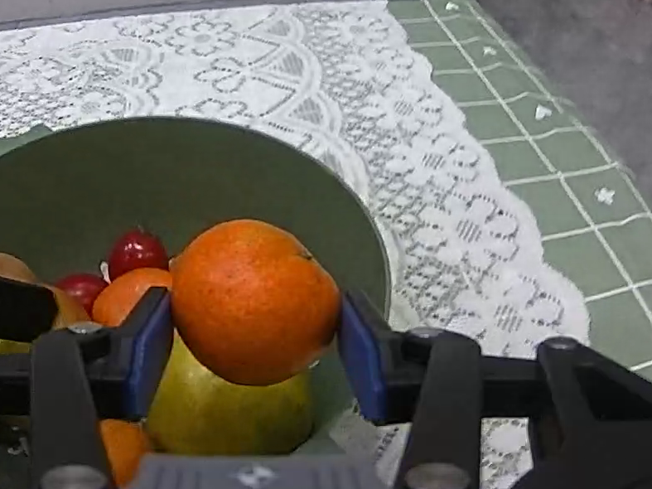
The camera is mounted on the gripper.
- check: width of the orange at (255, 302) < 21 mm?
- No
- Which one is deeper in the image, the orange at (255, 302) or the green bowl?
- The green bowl is further.
